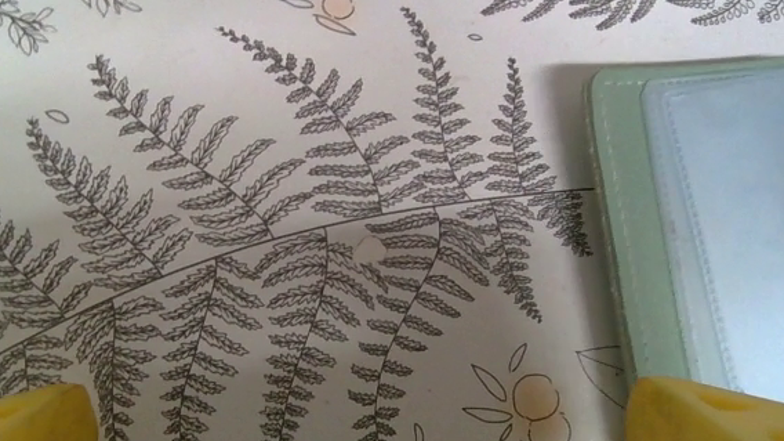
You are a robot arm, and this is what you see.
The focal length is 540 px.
Input: Estimate the gripper-frame move that brings the fingertips to the sage-green card holder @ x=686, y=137. Answer in a sentence.
Output: Measured from the fingertips in the gripper frame, the sage-green card holder lies 0.080 m to the right, 0.031 m up and 0.054 m forward.
